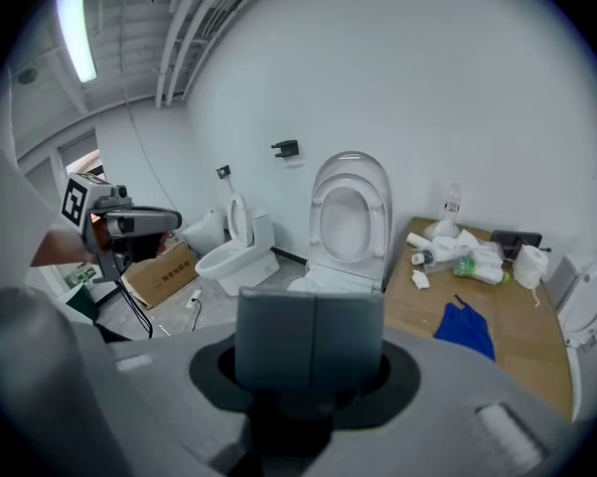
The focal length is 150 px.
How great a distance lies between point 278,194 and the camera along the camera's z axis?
4.295 ft

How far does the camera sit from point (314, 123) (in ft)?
2.632

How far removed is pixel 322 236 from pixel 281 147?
716 mm

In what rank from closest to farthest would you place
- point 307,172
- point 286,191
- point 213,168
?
point 307,172
point 286,191
point 213,168

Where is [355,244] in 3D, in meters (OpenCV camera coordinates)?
(0.263, 0.025, 0.671)

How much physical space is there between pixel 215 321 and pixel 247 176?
140.5 centimetres

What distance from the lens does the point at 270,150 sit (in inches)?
44.75

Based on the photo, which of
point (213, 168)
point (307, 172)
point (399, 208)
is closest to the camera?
point (399, 208)

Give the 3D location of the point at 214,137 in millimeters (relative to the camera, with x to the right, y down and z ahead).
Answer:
(-1057, -1282, 1592)

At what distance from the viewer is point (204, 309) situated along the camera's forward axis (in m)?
1.202

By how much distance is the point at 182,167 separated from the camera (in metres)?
2.108

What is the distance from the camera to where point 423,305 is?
11.31 inches

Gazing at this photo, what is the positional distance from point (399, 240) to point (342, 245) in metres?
0.367

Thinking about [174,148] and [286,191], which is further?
[174,148]

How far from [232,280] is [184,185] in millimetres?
2101

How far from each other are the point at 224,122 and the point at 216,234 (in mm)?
1521

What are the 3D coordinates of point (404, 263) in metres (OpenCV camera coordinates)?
(0.337, 0.077, 0.422)

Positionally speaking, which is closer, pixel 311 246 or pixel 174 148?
pixel 311 246

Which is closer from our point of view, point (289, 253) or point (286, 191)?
point (286, 191)

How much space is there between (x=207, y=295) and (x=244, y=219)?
0.891m

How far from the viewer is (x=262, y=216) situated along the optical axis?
1.267 metres

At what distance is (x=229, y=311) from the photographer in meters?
1.161

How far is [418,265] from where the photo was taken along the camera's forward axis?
393 millimetres
